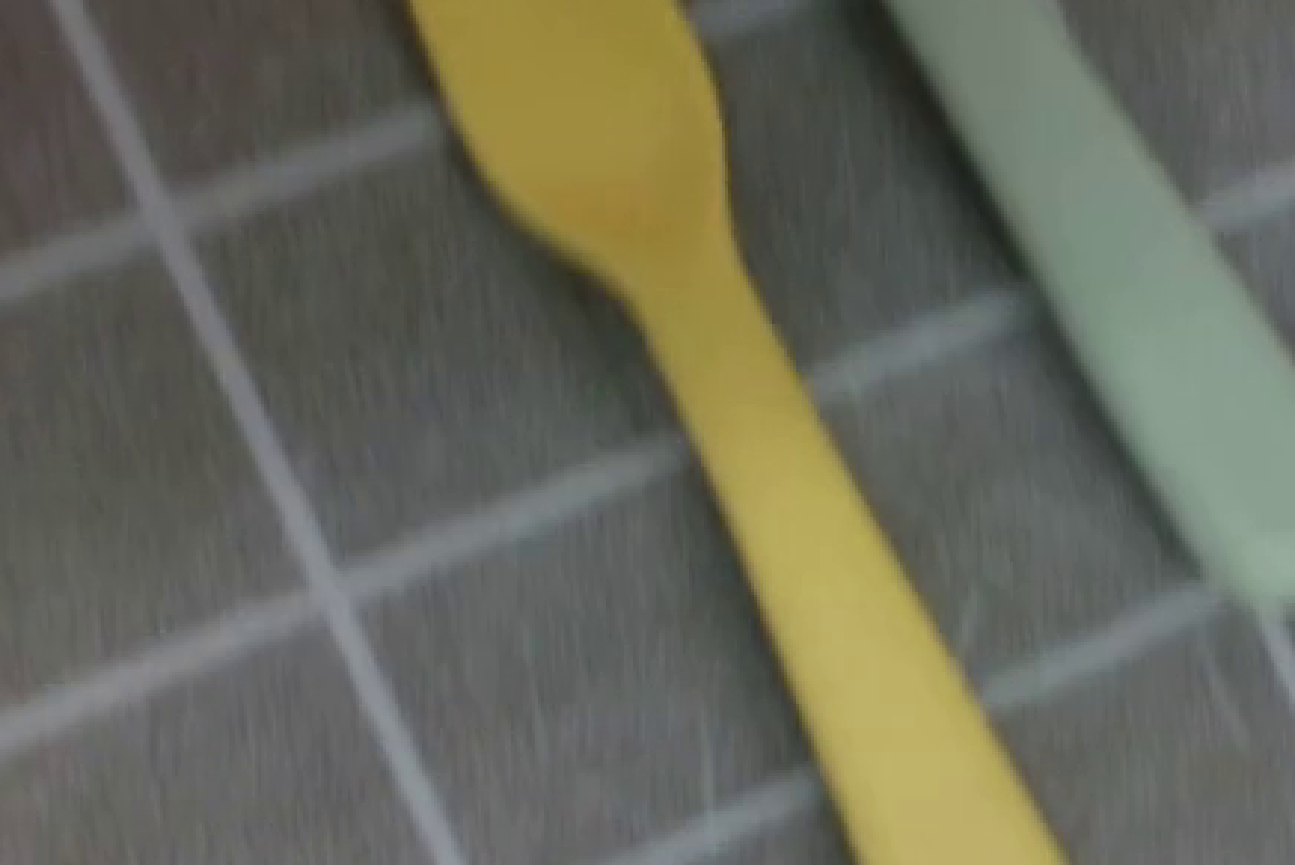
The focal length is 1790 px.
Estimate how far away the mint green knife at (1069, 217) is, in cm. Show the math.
Real size ≈ 1.9 cm
Edges: (1019, 249), (1158, 163)
Size in pixels = √((1158 − 1019)² + (249 − 163)²) = 163 px
Depth = focal length × real size ÷ size in pixels = 1790 × 1.9 ÷ 163 = 20.9 cm
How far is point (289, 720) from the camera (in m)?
0.194
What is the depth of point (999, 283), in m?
0.213
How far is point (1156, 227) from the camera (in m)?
0.208
